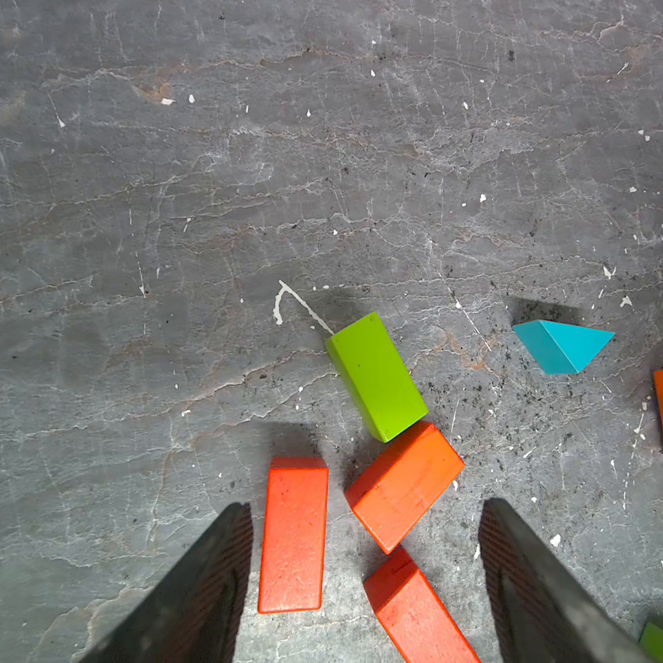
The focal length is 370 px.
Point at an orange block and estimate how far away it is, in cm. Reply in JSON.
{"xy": [295, 509], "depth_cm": 17.9}
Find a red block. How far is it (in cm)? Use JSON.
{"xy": [417, 622], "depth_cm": 18.4}
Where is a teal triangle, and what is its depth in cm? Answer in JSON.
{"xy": [564, 346], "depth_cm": 22.7}
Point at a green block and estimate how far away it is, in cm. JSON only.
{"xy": [365, 355], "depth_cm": 20.0}
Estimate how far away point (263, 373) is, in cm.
21.5
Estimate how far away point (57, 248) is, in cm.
20.2
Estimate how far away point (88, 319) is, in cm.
20.0
